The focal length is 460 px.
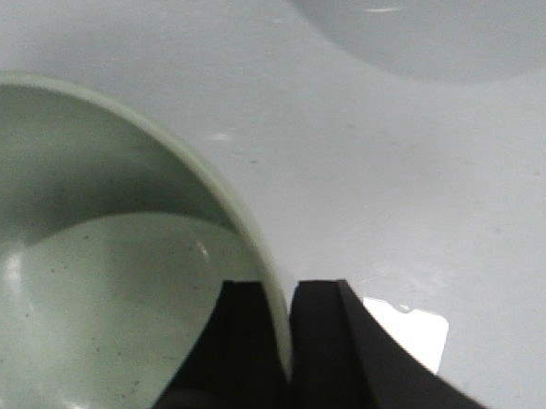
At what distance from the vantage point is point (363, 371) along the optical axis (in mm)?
78

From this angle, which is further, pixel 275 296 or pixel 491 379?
pixel 491 379

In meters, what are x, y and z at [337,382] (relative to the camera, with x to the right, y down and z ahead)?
(0.011, 0.031, 0.081)

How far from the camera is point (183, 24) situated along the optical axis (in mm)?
196

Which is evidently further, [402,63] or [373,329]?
[402,63]

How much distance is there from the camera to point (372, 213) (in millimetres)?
197

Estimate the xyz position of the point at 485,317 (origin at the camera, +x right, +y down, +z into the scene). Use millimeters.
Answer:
(90, 48, 197)

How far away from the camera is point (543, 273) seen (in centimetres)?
19.2

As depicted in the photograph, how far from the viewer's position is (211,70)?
197mm

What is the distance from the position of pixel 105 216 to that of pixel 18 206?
0.027 metres

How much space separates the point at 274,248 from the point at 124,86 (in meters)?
0.097

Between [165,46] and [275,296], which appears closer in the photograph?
[275,296]

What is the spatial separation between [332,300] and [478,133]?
122 mm

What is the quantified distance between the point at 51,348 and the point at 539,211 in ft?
0.631

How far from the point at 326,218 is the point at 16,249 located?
0.387ft

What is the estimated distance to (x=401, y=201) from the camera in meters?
0.195

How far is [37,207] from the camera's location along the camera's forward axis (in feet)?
0.516

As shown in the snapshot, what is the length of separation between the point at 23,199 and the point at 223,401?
11.4 cm

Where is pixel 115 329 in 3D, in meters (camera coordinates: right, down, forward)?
(-0.055, 0.043, 0.163)

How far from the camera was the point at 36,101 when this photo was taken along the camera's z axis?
13.4cm

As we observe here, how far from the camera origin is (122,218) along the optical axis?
0.167 m
